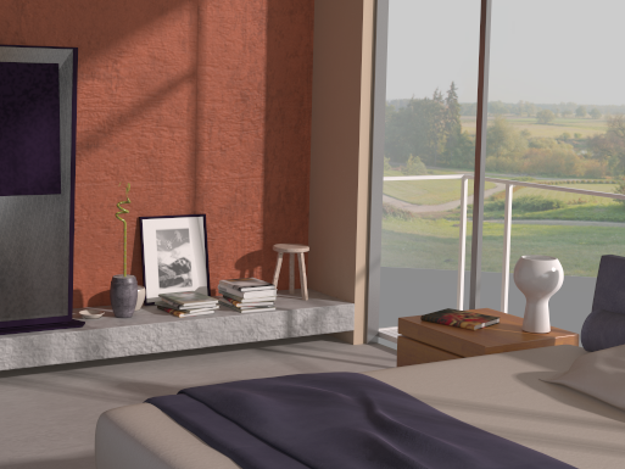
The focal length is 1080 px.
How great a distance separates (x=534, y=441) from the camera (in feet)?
11.4

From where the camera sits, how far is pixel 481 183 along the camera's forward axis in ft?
20.2

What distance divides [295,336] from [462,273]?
53.6 inches

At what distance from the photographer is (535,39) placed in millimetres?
23043

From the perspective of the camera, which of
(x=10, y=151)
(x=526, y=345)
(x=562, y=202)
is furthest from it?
(x=562, y=202)

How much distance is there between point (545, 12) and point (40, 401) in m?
19.3

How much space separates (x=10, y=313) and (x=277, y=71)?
2.43 meters

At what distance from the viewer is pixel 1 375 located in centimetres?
607

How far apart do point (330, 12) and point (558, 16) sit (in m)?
16.9

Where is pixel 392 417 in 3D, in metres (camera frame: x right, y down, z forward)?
(0.26, 0.59, 3.56)

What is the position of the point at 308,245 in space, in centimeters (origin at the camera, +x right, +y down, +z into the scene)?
(-3, 7, 746)

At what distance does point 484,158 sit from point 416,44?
17687 mm

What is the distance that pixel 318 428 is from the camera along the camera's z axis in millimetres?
3437

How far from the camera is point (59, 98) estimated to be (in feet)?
19.5

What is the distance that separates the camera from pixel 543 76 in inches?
910

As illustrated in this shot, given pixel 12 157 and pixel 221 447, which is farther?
pixel 12 157

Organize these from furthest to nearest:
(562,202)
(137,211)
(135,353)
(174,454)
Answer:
(562,202) > (137,211) > (135,353) > (174,454)

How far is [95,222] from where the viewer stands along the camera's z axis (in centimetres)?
661

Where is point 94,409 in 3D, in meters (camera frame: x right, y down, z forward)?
(-1.11, 0.89, 5.51)

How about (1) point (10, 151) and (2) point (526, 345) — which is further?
(1) point (10, 151)

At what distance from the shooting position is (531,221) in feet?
77.3

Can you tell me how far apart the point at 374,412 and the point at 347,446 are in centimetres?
31
